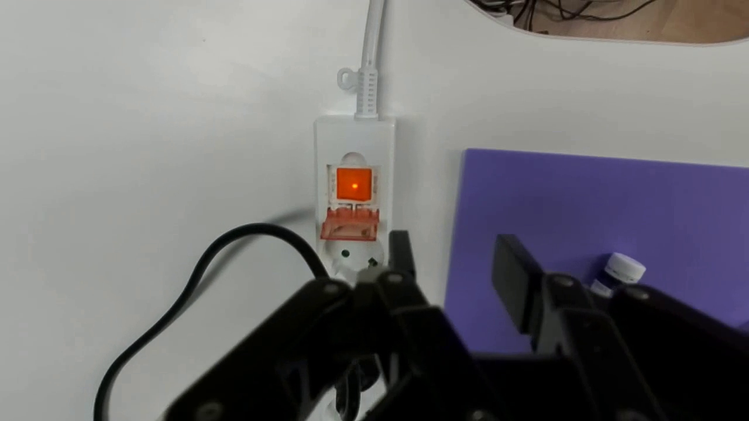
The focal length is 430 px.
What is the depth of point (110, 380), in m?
0.36
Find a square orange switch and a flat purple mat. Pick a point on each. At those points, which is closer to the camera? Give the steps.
Square orange switch: pixel (353, 183), depth ≈ 26.5 cm
Flat purple mat: pixel (573, 199), depth ≈ 30.2 cm
Comparison: 26.5 < 30.2
Closer: square orange switch
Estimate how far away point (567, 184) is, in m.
0.30
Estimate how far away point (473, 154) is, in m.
0.29
